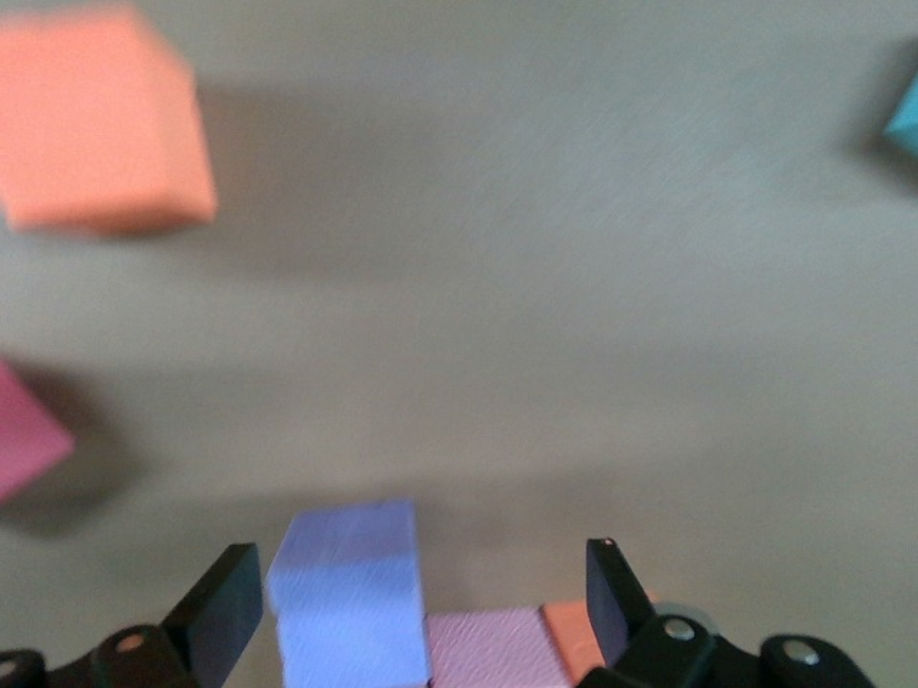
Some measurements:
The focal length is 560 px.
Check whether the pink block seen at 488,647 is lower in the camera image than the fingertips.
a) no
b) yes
b
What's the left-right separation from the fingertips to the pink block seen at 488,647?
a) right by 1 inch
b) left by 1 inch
a
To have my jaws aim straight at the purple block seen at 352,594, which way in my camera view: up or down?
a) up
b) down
b
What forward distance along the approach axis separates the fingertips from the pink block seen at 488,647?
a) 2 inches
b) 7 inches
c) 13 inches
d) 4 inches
d
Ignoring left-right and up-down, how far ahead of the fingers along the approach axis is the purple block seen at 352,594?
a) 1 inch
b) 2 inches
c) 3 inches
b
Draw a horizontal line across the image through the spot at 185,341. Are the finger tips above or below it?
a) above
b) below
b
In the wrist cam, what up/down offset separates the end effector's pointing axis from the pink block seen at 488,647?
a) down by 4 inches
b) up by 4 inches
a
